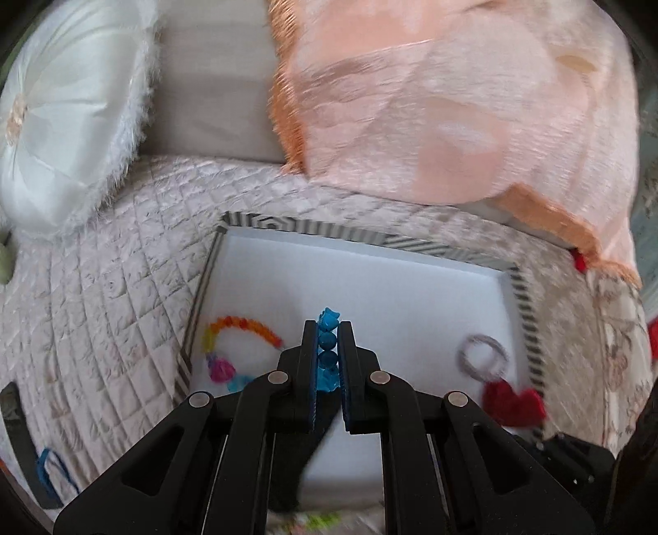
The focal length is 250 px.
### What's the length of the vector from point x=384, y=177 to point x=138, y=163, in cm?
I get 36.4 cm.

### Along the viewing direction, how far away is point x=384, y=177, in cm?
The camera is 29.2 cm from point x=384, y=177.

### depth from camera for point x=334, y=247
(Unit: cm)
About 24.1 cm from the camera.

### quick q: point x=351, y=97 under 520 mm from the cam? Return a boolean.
true

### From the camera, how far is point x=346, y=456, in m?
Approximately 0.157 m.

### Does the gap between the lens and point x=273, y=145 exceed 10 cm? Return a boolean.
true

